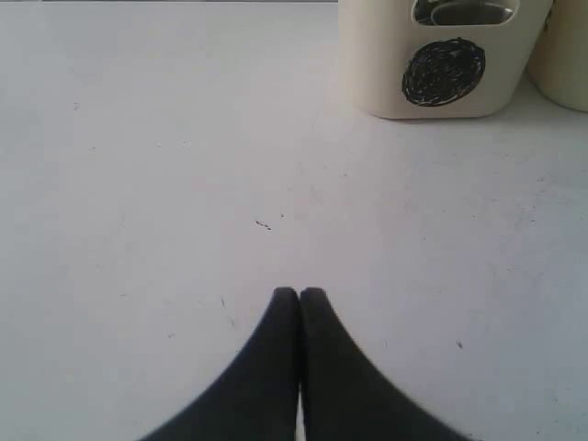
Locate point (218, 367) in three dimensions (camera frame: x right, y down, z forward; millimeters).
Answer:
(-39, 87, 238)

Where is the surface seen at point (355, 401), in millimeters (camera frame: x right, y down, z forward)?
(9, 30, 69)

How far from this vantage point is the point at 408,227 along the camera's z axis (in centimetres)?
31.8

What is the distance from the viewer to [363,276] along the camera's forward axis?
0.284 metres

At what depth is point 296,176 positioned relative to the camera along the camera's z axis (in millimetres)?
361

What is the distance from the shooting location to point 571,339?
0.826 feet

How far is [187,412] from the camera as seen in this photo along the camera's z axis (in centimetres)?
6.6

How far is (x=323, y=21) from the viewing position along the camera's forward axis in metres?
0.624

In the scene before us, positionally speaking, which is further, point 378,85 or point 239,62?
point 239,62

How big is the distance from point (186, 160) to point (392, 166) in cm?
17.2

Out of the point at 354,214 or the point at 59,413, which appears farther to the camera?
the point at 354,214

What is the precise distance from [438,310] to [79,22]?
59.6cm

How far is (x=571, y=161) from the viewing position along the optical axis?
378 mm

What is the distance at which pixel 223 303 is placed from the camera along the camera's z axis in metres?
0.268

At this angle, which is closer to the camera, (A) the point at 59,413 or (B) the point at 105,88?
(A) the point at 59,413

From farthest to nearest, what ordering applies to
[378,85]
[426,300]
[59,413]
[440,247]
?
[378,85] > [440,247] > [426,300] > [59,413]

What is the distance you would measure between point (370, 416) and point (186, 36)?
0.589 meters

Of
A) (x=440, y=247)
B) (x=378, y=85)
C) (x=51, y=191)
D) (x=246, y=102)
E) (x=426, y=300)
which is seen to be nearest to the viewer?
(x=426, y=300)

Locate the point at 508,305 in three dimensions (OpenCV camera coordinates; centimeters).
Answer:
(12.7, 6.2, 26.8)

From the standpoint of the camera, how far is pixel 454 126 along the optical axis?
1.374 ft

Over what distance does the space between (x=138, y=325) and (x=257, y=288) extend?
0.070m

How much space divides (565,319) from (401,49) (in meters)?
0.227

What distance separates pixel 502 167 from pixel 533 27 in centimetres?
11.2
